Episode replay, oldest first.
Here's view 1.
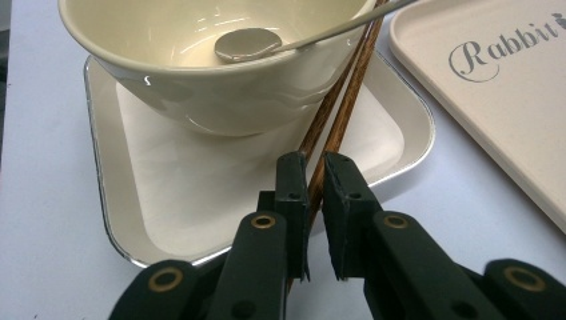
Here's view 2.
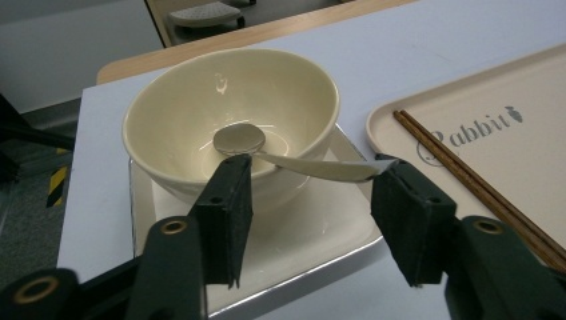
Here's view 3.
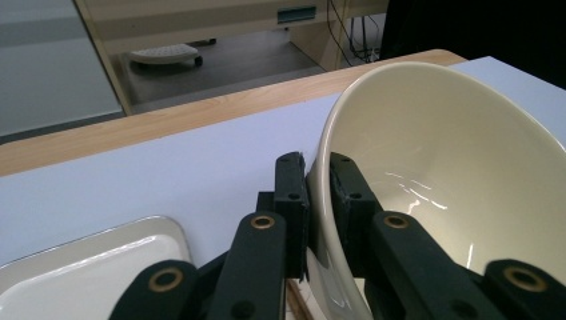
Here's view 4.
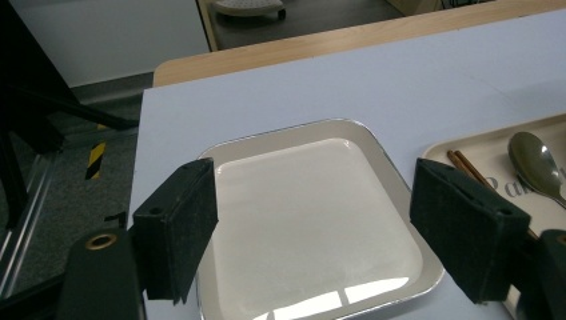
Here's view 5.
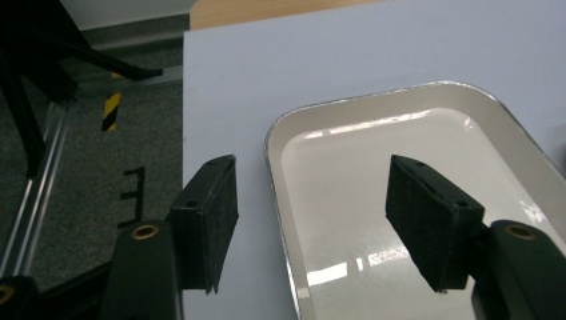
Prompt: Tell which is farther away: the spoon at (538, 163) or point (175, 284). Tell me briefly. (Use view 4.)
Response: Farther: the spoon at (538, 163)

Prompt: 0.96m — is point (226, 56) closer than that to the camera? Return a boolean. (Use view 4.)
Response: true

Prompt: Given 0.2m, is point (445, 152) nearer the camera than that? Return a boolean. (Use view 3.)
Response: true

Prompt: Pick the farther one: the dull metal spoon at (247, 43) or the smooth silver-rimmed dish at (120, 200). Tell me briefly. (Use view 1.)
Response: The dull metal spoon, by depth.

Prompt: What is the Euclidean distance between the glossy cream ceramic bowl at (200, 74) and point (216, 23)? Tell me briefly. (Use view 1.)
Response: About 0.104m apart.

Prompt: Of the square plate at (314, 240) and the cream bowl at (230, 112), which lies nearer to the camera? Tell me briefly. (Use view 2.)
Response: That's the square plate.

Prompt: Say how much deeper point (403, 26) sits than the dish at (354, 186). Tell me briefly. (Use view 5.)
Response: Just about 0.080m.

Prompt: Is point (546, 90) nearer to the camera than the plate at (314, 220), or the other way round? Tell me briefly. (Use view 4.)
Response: That would be the plate at (314, 220).

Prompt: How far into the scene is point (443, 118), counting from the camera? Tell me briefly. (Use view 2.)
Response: Its depth is about 0.236m.

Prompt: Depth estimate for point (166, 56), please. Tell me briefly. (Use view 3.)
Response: 1.615m.

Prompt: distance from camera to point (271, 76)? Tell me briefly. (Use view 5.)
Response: Approximately 0.228m.

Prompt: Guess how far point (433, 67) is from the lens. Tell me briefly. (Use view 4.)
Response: It's roughly 0.325m from the lens.

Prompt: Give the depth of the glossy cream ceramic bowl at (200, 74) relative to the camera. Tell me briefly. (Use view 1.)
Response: Depth: 0.084m.

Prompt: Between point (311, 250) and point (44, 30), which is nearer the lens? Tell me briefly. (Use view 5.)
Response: point (311, 250)

